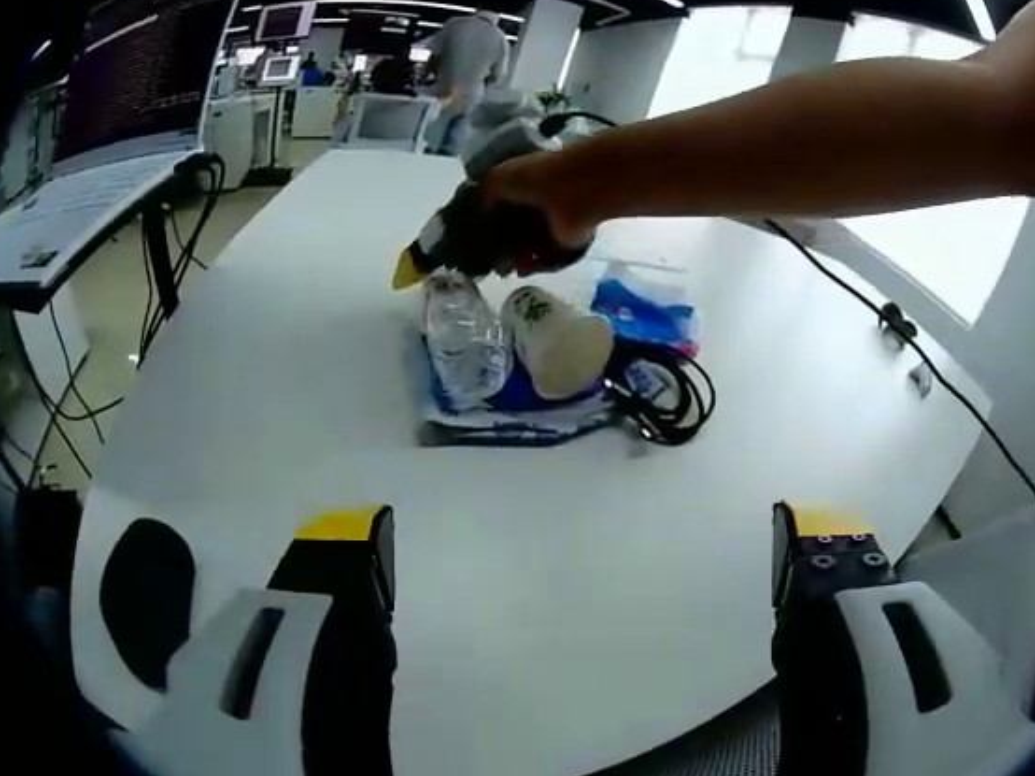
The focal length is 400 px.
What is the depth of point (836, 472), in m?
0.34
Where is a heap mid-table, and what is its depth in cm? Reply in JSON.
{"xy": [309, 406], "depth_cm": 23.8}
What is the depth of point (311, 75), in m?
3.40
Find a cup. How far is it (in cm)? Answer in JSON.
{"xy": [559, 343], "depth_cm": 27.9}
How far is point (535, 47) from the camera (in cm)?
436.7
